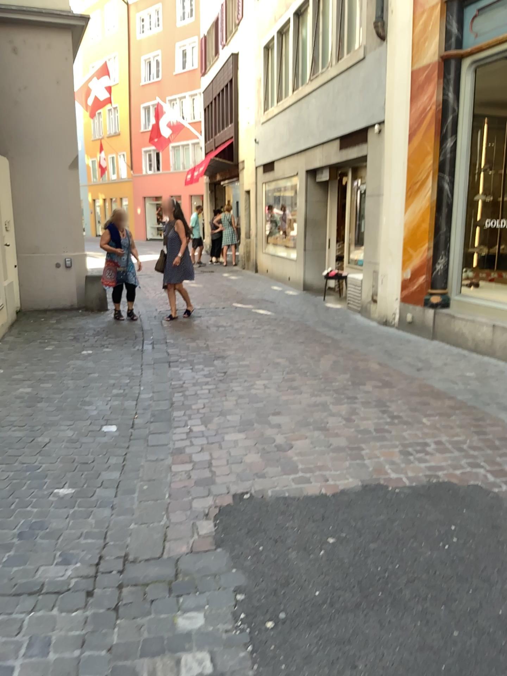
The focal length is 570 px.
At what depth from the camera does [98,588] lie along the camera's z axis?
214 centimetres

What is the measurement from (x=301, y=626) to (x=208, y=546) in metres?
0.59

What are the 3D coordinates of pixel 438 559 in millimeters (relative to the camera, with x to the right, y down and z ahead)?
(734, 894, 2266)

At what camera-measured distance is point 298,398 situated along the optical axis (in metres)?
4.32

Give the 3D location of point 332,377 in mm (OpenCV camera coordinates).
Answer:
(673, 358, 4883)

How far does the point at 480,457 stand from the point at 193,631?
6.73 ft

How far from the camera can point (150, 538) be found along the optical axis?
2465 millimetres

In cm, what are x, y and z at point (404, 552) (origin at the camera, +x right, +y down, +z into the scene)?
(61, 88, 232)

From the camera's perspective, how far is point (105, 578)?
7.21 feet

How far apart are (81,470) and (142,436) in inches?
22.4

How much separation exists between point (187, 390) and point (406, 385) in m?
1.79

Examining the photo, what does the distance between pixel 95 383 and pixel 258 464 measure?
209 centimetres

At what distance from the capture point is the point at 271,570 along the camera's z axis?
7.30 feet

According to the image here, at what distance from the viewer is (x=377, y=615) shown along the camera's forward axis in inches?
77.4

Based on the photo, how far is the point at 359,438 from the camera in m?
3.54

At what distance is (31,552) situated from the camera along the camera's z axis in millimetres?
2348

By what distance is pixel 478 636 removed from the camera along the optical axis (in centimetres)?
187

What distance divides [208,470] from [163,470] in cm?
25
